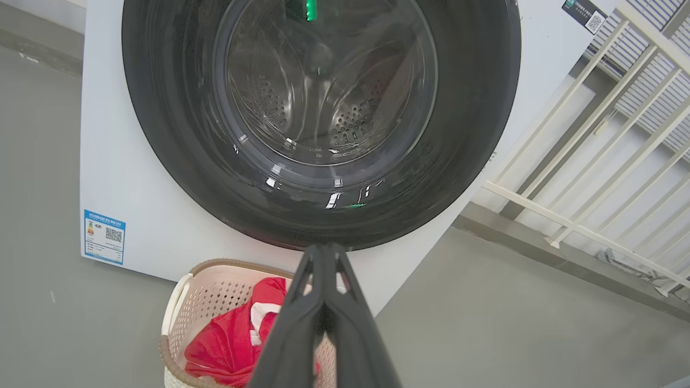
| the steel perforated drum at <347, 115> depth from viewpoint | 0.488 m |
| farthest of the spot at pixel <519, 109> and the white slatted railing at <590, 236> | The white slatted railing at <590, 236> |
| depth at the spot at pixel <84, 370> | 0.380 m |
